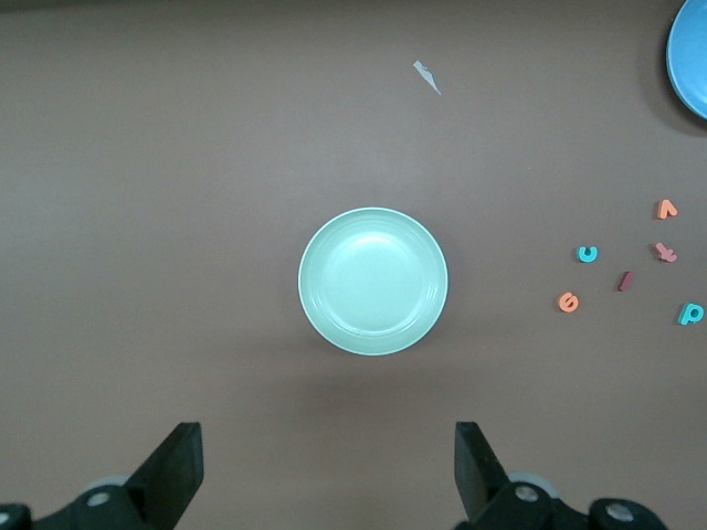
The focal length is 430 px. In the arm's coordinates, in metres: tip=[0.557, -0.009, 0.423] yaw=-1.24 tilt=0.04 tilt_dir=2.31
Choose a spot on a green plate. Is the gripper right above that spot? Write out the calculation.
Green plate: at (371, 267)
Going straight down, the gripper lands at: (362, 283)
Gap right in the picture ≈ 0.013 m
Gap up in the picture ≈ 0.021 m
Picture right, in the arm's axes = (cos(yaw), sin(yaw)) = (cos(-1.24), sin(-1.24)) = (0.325, -0.946)
Picture up, in the arm's axes = (-sin(yaw), cos(yaw)) = (0.946, 0.325)
Move = gap right × picture right + gap up × picture up = 0.013 × (0.325, -0.946) + 0.021 × (0.946, 0.325) = (0.024, -0.005) m
Goal = tip + move = (0.557, -0.009) + (0.024, -0.005) = (0.581, -0.014) m
Distance to move = √(0.024² + (-0.005)²) = 0.025 m
Lined up (within 0.02 m)? 0.025 ≥ 0.02, so no
